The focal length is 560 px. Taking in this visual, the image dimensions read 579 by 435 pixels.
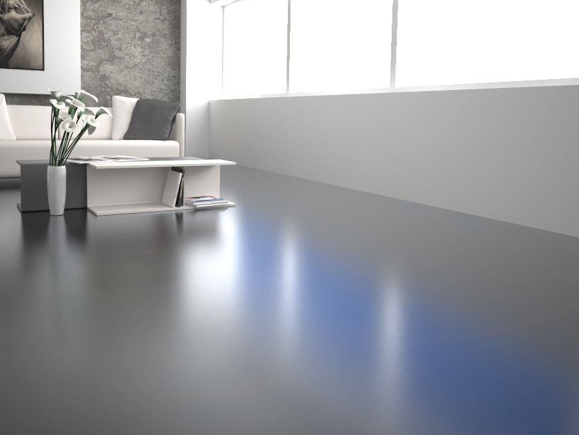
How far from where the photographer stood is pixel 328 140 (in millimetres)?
5446

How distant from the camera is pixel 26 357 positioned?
155cm

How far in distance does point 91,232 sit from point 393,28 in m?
3.13

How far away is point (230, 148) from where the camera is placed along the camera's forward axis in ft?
25.0

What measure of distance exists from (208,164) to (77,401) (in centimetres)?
271

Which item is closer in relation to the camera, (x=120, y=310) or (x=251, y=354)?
(x=251, y=354)

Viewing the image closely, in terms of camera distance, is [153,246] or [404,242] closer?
[153,246]

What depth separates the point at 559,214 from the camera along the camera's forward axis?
332cm

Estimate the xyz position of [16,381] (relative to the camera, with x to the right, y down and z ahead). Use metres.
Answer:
(-0.66, 0.39, 1.42)

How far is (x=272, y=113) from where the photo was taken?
255 inches

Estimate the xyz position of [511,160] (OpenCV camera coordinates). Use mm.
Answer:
(1430, -367, 3578)

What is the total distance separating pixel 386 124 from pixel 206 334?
130 inches

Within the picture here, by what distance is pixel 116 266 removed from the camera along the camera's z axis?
2446 mm

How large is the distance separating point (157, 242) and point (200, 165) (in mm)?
1112

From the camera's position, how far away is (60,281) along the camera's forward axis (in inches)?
87.3

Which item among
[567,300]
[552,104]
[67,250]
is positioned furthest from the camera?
[552,104]

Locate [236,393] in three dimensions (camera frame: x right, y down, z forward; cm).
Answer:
(-12, 41, 138)

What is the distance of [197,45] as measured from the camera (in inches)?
315

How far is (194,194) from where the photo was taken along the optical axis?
4207mm

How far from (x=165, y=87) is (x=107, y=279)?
6375mm

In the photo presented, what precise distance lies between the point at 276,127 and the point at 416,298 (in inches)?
180

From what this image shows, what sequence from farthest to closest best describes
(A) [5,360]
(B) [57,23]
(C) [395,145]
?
(B) [57,23] → (C) [395,145] → (A) [5,360]

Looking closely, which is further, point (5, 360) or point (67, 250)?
point (67, 250)
